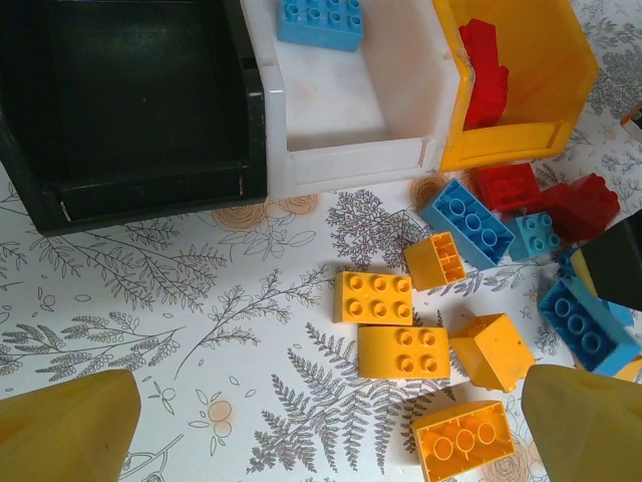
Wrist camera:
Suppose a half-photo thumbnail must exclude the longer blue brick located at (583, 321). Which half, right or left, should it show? left
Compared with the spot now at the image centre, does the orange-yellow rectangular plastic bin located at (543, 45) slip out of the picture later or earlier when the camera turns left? earlier
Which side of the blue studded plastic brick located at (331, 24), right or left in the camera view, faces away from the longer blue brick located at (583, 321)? left
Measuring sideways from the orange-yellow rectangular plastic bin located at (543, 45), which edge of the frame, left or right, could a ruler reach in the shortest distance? right
